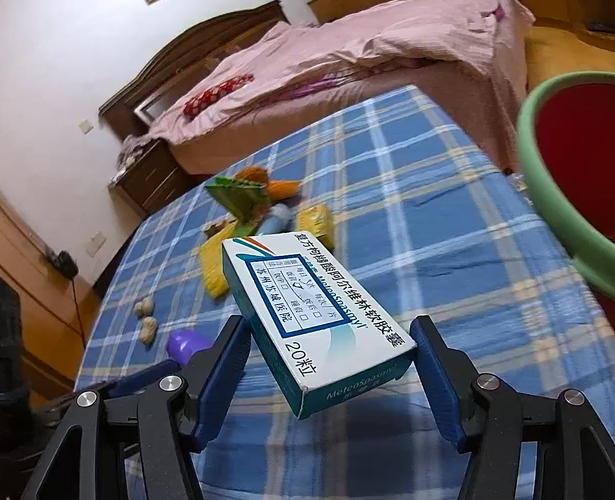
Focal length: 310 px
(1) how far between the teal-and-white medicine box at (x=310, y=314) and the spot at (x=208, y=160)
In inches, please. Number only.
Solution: 66.7
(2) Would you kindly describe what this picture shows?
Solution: A two-fingered gripper holds a small printed medicine box above a cloth-covered surface with assorted small items on it, with a bed covered in pink bedding in the background.
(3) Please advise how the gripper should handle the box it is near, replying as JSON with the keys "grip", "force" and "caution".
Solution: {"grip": "hold it by two opposite sides", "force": "gentle", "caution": "avoid crushing the thin cardboard"}
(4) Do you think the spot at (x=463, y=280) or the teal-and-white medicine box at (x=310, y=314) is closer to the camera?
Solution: teal-and-white medicine box at (x=310, y=314)
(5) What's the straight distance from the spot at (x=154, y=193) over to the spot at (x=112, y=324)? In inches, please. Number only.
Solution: 65.2
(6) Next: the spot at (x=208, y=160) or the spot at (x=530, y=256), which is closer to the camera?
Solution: spot at (x=530, y=256)
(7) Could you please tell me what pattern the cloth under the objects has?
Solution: Blue and white plaid
